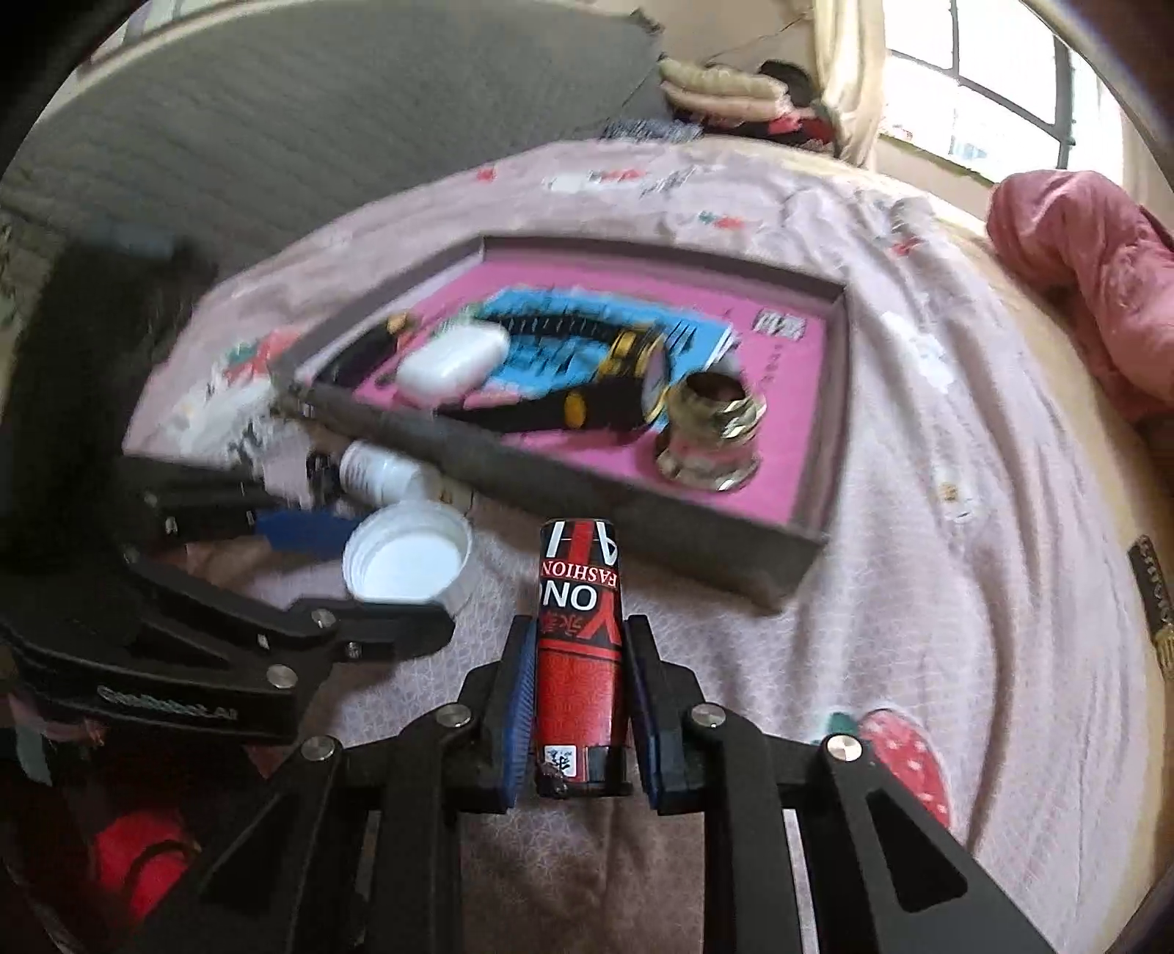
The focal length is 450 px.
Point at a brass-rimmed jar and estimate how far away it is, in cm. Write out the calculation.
Pixel: (706, 448)
Opposite edges: (703, 489), (718, 371)
Size in the image = √((718 − 703)² + (489 − 371)²) = 119 px
Physical size ≈ 4.4 cm
Distance = focal length × physical size / size in the image = 450 × 4.4 / 119 = 16.6 cm
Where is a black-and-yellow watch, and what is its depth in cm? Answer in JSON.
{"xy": [625, 392], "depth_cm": 16.3}
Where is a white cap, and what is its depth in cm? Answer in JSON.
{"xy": [409, 551], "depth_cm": 16.1}
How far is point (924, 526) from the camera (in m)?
0.154
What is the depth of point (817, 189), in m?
0.497
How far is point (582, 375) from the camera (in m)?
0.219
